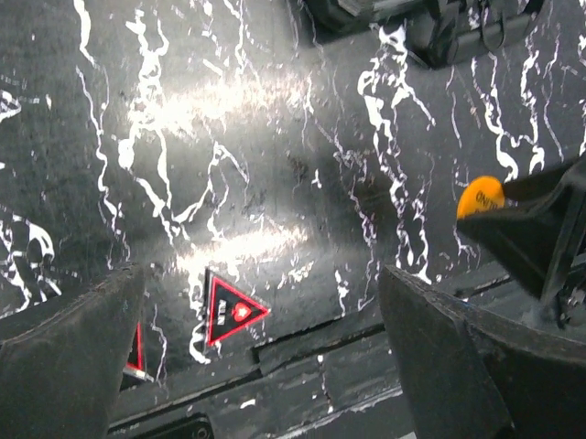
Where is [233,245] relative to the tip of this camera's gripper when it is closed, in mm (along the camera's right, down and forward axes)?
(-37, 3, 184)

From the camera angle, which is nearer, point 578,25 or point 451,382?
point 451,382

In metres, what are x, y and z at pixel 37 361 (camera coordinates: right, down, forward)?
(-0.053, 0.030, 0.078)

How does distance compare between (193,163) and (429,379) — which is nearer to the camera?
(429,379)

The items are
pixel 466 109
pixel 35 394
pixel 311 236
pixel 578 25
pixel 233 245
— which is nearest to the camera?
pixel 35 394

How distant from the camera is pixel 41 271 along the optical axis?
281mm

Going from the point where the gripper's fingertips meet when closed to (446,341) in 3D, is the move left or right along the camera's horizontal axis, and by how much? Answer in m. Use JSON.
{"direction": "right", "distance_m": 0.049}

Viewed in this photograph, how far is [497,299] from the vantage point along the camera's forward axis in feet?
1.478

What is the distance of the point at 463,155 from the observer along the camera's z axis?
0.410 m

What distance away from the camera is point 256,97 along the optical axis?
1.075 ft

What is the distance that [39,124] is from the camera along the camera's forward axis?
272mm

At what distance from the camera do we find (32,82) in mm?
268

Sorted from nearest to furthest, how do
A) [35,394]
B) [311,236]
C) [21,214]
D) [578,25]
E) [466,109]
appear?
[35,394], [21,214], [311,236], [466,109], [578,25]

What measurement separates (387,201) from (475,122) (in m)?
0.128

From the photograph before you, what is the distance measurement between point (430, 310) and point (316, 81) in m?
0.280

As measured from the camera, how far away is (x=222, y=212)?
327mm

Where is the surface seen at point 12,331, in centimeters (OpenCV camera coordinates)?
(-5.8, 2.3, 7.7)

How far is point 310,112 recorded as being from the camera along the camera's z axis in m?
0.346

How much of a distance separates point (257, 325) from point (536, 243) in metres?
0.218

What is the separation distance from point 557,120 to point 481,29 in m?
0.153

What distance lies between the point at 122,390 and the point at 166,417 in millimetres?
48

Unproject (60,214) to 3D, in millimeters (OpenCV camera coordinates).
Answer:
(-173, -4, 282)

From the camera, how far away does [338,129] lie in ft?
1.172

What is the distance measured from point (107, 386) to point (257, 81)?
27.0 cm

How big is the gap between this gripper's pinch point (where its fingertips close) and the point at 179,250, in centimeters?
18.6

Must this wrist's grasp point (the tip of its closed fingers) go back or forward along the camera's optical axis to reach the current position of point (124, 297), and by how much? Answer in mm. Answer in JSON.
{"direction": "back", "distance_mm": 23}

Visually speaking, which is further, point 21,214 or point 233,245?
point 233,245
